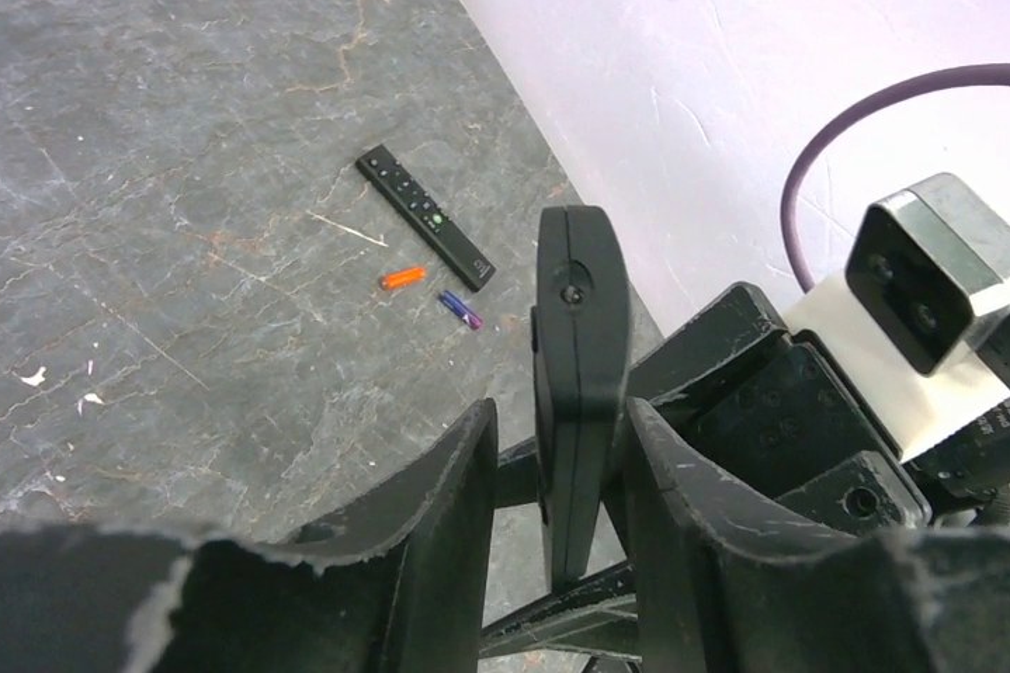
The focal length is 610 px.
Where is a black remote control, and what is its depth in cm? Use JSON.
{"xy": [398, 187], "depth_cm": 52.5}
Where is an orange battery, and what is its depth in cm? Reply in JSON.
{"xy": [394, 280], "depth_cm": 48.7}
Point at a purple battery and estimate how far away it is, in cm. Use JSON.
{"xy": [447, 297], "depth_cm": 52.4}
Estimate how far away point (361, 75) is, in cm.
56.9
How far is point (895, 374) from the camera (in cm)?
17.9
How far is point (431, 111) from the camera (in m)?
0.628
